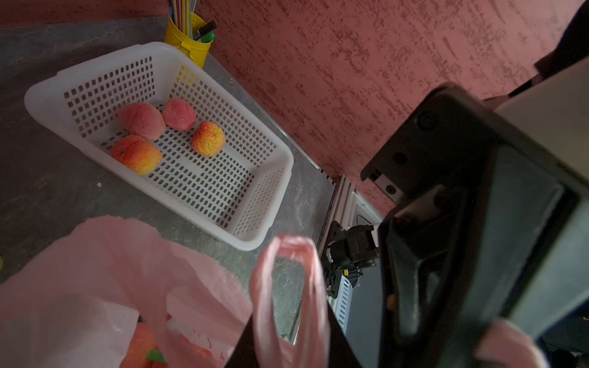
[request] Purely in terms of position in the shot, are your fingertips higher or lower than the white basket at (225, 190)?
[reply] lower
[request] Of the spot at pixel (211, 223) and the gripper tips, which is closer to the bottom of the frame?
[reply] the gripper tips
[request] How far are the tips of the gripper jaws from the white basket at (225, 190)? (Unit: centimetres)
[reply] 39.9
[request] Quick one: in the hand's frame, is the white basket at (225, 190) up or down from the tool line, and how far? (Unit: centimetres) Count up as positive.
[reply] -13.7
